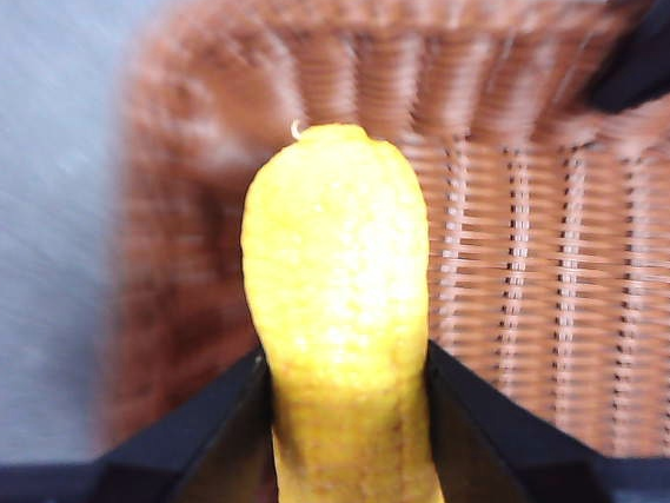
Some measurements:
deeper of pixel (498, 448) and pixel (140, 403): Pixel (140, 403)
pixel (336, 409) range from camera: 11.2 centimetres
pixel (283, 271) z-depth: 11.0 centimetres
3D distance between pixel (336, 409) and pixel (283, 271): 3.1 centimetres
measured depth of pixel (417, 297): 11.4 centimetres
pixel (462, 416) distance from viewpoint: 10.1 centimetres
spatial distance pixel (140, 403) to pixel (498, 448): 7.3 centimetres
